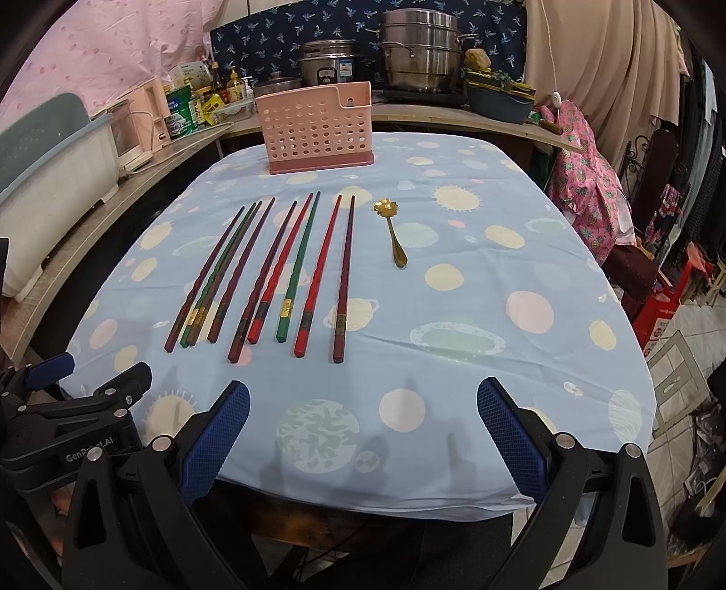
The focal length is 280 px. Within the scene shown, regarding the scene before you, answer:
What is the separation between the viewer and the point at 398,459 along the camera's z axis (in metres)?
0.151

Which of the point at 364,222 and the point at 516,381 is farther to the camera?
the point at 364,222

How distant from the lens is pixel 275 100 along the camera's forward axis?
0.343 m

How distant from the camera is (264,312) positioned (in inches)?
9.08

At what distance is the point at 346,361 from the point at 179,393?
0.461 ft

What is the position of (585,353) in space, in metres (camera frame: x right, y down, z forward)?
(0.188, 0.041, 0.182)

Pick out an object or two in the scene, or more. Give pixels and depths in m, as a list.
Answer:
- small gold spoon (393, 232): 0.299 m
- pink perforated utensil basket (318, 132): 0.391 m
- blue dotted tablecloth (477, 318): 0.217 m

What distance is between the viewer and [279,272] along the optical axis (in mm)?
264

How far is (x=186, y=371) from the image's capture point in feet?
0.645

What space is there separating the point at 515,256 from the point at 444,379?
16.6 cm

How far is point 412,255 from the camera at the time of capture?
271mm

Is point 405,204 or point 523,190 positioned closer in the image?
point 405,204

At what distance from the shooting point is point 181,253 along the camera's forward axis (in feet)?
1.009

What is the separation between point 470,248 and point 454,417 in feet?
0.587

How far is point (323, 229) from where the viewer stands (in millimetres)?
310

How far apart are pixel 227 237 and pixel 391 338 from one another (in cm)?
24.9

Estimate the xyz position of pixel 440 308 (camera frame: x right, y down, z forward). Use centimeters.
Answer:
(6.2, 0.3, 22.6)

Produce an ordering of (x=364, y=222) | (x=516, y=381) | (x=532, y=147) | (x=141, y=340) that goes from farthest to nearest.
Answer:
(x=532, y=147) > (x=364, y=222) > (x=141, y=340) > (x=516, y=381)
